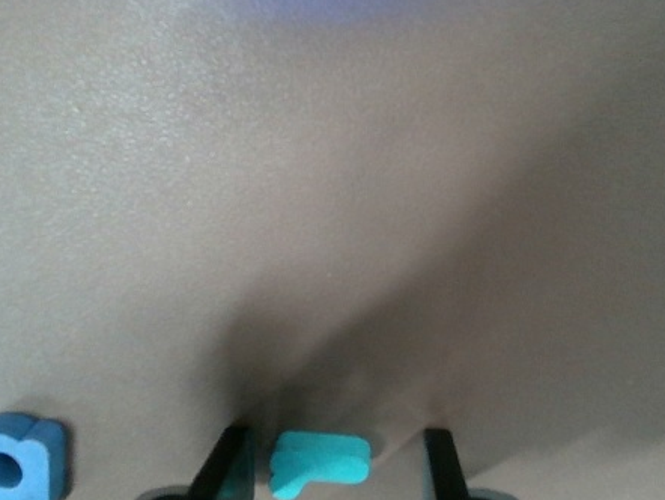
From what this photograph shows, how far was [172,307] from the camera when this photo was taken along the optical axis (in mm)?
147

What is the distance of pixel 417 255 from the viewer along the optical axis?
0.136 metres

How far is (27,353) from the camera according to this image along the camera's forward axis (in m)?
0.155

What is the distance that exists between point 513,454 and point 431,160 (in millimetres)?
83

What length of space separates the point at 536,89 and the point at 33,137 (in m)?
0.111

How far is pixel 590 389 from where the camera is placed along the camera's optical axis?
0.144 metres

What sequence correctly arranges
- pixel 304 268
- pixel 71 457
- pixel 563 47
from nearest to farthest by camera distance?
pixel 563 47, pixel 304 268, pixel 71 457

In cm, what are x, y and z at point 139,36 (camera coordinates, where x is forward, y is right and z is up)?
(12.5, -4.0, 4.5)

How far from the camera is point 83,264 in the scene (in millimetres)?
145

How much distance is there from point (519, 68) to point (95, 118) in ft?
0.304

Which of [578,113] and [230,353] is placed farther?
[230,353]

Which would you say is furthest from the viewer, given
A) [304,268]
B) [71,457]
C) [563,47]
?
[71,457]

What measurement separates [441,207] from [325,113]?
33 mm

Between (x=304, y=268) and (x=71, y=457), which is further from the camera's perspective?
(x=71, y=457)

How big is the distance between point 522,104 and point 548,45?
1.3 cm

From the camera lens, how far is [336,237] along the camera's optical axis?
0.136m

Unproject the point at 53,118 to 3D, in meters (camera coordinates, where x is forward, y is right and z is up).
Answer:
(0.133, -0.061, 0.029)

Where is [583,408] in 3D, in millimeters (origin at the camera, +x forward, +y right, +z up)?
(146, 65, -41)

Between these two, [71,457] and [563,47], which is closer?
[563,47]

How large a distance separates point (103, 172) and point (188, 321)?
4.1 centimetres

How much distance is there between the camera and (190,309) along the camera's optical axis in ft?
0.480

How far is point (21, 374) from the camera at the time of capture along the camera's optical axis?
0.517 ft

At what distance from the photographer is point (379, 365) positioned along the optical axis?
0.147 m
